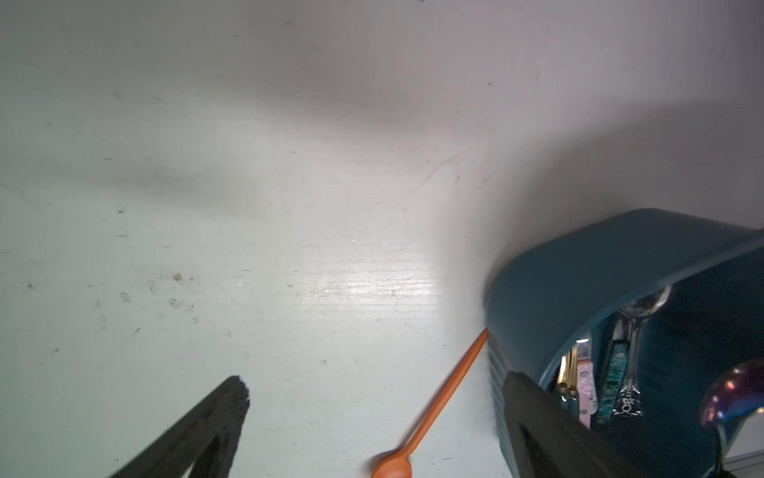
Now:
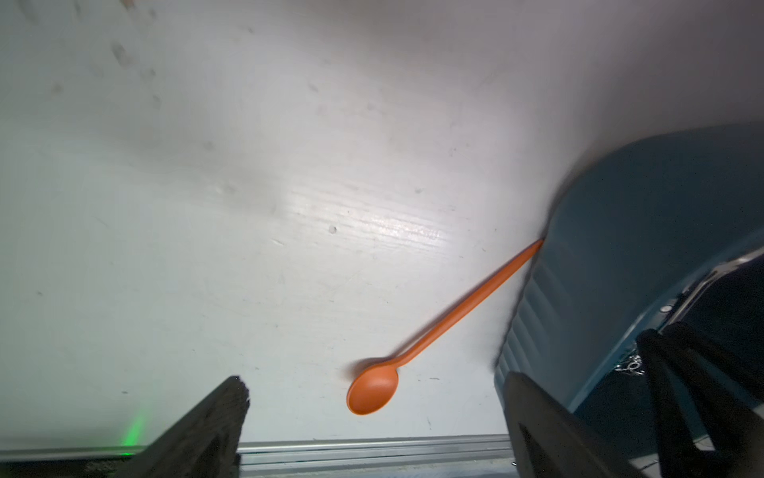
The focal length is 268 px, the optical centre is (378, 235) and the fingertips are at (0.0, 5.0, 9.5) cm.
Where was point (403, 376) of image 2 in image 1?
[415, 463]
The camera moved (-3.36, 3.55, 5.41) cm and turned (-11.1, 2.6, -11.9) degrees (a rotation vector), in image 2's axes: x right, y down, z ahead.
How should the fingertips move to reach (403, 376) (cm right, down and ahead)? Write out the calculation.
In image 1: (415, 463)
Lens distortion: small, but non-square pixels can throw off triangulation
Depth ~ 22.5 cm
Right of the camera ~ 2.1 cm
Down from the camera ~ 11.0 cm
Offset = (right, down, depth) - fingertips = (2.1, 11.0, 22.5) - (0.0, 5.0, 9.5) = (2.1, 6.0, 13.0) cm
Would the fingertips close on that exact spot? no
